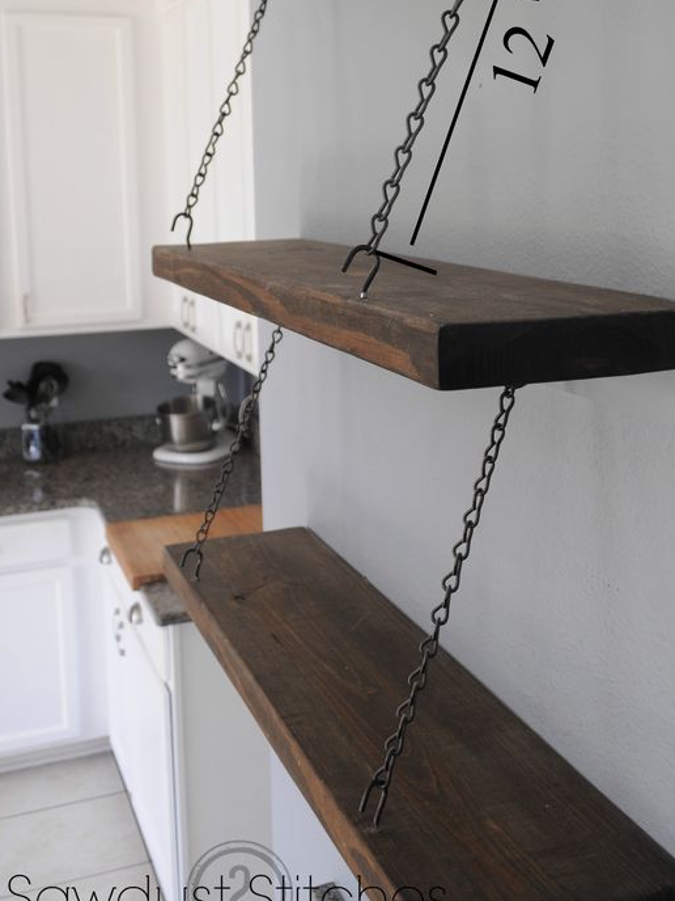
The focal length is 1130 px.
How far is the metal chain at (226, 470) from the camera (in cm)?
131.2
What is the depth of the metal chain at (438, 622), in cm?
80.8
